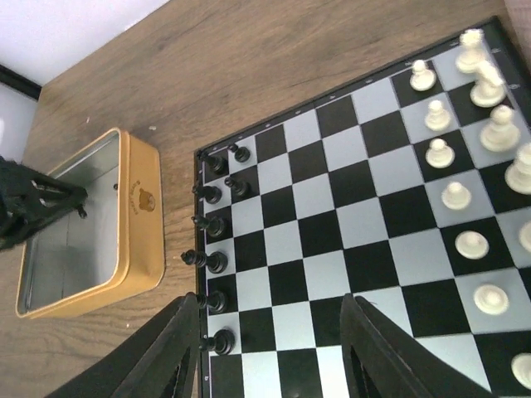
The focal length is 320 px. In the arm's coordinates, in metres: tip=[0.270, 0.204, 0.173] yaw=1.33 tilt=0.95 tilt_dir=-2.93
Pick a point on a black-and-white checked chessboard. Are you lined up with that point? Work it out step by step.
Black-and-white checked chessboard: at (343, 215)
Spot straight below the gripper: (382, 322)
Offset right in the picture ≈ -0.020 m
Offset up in the picture ≈ 0.076 m
Picture right, in the arm's axes = (cos(yaw), sin(yaw)) = (cos(1.33), sin(1.33)) = (0.238, 0.971)
Picture up, in the arm's axes = (-sin(yaw), cos(yaw)) = (-0.971, 0.238)
Move = offset right × picture right + offset up × picture up = -0.020 × (0.238, 0.971) + 0.076 × (-0.971, 0.238) = (-0.079, -0.001) m
New position = tip + move = (0.270, 0.204) + (-0.079, -0.001) = (0.191, 0.203) m
Length of the move = √((-0.079)² + (-0.001)²) = 0.079 m
Lined up (within 0.02 m)? 0.079 ≥ 0.02, so no
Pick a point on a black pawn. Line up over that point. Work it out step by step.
Black pawn: at (216, 261)
Spot straight below the gripper: (382, 322)
Offset right in the picture ≈ -0.130 m
Offset up in the picture ≈ 0.050 m
Picture right, in the arm's axes = (cos(yaw), sin(yaw)) = (cos(1.33), sin(1.33)) = (0.238, 0.971)
Picture up, in the arm's axes = (-sin(yaw), cos(yaw)) = (-0.971, 0.238)
Move = offset right × picture right + offset up × picture up = -0.130 × (0.238, 0.971) + 0.050 × (-0.971, 0.238) = (-0.079, -0.114) m
New position = tip + move = (0.270, 0.204) + (-0.079, -0.114) = (0.191, 0.090) m
Length of the move = √((-0.079)² + (-0.114)²) = 0.139 m
Lined up already (within 0.02 m)? 0.139 ≥ 0.02, so no
